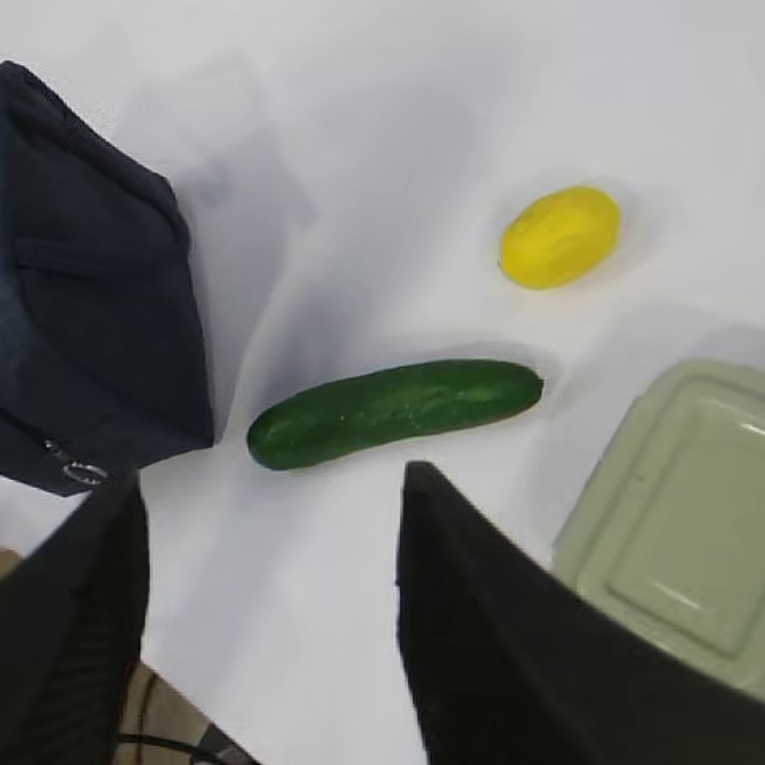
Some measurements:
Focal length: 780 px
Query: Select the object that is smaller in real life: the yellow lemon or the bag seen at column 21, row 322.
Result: The yellow lemon
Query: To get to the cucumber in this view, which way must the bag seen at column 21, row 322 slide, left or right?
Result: Right
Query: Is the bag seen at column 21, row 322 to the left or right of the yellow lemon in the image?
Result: Left
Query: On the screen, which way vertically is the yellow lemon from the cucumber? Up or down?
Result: Up
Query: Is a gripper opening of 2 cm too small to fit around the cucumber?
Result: Yes
